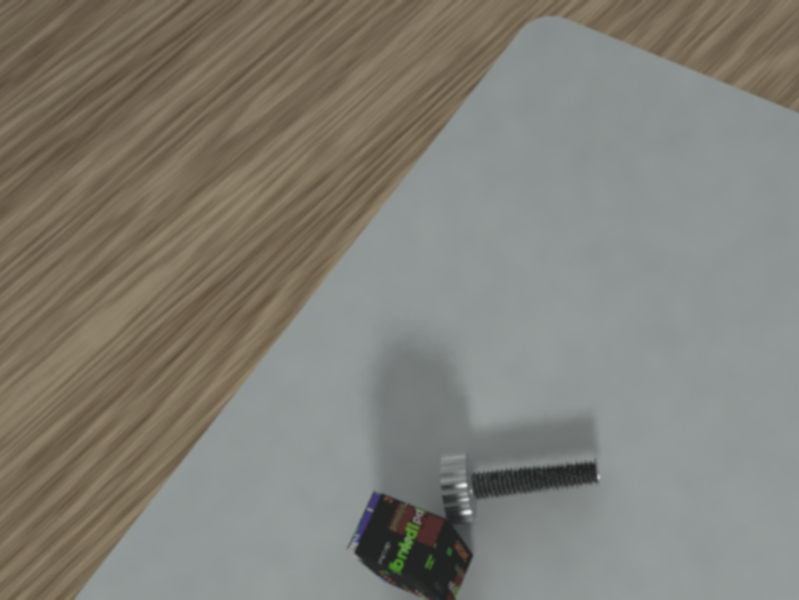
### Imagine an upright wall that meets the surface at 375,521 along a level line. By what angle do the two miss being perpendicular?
0°.

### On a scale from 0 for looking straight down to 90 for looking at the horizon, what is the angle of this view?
30°.

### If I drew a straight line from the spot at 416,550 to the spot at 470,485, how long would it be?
5.5 centimetres.

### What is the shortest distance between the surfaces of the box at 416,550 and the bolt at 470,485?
0.6 centimetres.

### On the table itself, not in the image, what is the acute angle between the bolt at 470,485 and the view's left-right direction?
2°.

